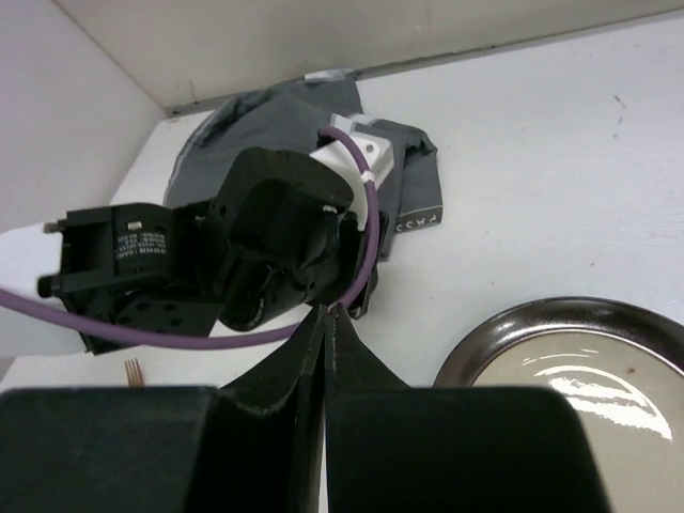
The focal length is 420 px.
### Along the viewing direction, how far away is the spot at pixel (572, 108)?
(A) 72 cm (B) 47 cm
(B) 47 cm

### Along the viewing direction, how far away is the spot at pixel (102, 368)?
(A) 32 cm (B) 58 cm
(B) 58 cm

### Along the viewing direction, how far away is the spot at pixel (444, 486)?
3 cm

